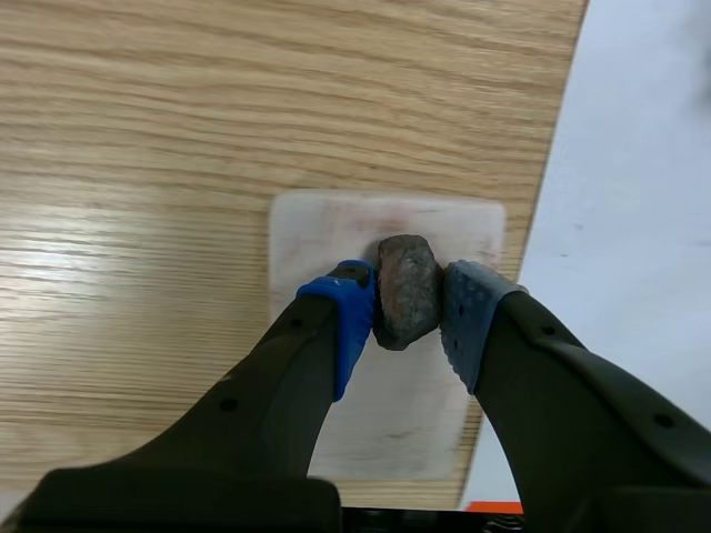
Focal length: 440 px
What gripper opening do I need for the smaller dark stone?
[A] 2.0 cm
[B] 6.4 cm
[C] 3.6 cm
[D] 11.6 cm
[A] 2.0 cm
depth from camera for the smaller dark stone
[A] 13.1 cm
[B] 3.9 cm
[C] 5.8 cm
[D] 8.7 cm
[A] 13.1 cm
